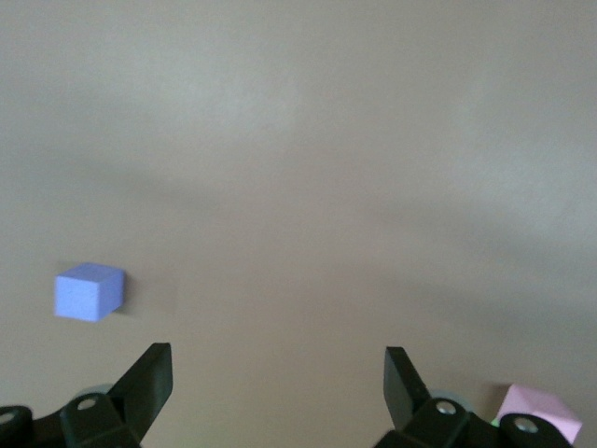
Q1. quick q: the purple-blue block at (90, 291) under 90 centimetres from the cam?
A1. yep

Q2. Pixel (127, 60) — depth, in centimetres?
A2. approximately 47.2 centimetres

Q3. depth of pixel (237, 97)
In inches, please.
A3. approximately 18.4 inches

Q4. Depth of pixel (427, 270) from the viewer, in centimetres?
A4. approximately 48.9 centimetres

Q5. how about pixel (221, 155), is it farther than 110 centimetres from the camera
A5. nope

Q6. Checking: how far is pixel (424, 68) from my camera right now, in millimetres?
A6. approximately 439 millimetres

